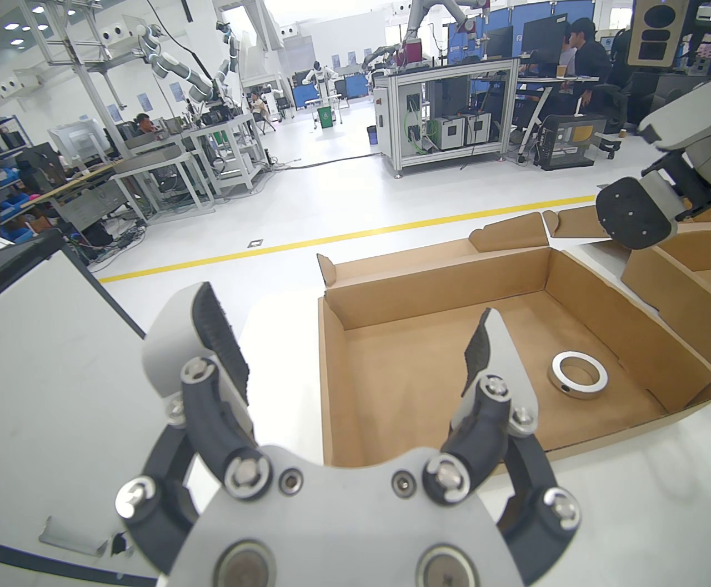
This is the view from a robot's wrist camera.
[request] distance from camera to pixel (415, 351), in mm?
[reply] 332 mm
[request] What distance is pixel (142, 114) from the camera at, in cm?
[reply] 354.7 cm
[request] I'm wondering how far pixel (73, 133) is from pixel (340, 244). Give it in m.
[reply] 3.755 m
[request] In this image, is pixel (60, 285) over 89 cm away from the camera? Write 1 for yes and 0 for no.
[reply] 0
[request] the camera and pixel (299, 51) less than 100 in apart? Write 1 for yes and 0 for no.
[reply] 0
